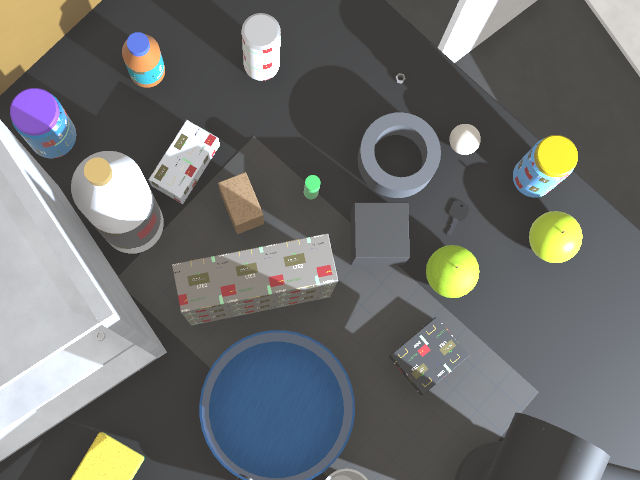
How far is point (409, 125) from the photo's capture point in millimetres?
1458

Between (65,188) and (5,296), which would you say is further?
(65,188)

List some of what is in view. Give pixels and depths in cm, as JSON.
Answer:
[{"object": "bottle", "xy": [143, 60], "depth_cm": 141.1}]

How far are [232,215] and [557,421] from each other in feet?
1.78

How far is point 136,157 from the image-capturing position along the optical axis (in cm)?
147.9

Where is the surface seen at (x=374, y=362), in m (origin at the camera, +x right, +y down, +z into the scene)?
(0.077, 0.173, 1.443)

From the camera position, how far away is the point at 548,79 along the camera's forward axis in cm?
239.7

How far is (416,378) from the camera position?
55.67 inches

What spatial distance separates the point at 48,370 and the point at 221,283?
23.7 centimetres

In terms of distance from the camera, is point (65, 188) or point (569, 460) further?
point (65, 188)

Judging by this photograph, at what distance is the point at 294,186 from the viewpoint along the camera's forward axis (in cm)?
148.2

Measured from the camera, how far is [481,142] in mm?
1510

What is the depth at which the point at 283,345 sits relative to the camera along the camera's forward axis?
1.44 metres

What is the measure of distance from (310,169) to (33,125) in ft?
1.29

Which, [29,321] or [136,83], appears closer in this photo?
[29,321]

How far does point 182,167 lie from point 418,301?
386 millimetres

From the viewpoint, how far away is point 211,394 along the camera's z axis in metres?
1.42

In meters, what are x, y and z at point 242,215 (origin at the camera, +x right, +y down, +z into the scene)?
(-0.107, -0.034, 1.403)
